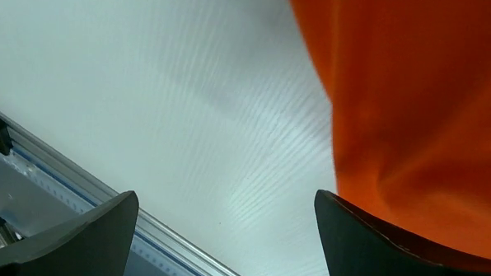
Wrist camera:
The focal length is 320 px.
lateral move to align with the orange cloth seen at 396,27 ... Right 63 mm.
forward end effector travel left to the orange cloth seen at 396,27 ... 30 mm.
